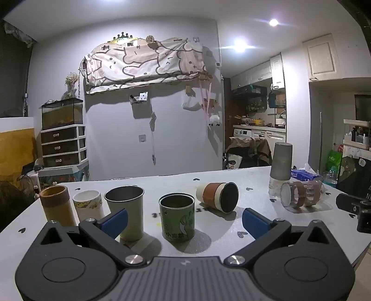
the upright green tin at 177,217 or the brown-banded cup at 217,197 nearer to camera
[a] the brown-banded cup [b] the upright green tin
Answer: b
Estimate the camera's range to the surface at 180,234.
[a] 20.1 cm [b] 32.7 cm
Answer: b
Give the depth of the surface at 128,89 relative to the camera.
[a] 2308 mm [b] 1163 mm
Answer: b
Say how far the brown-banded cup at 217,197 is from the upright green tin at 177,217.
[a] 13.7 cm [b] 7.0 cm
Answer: a
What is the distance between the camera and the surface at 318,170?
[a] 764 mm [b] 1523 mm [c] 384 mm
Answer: b
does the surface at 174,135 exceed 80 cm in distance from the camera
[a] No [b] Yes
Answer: b
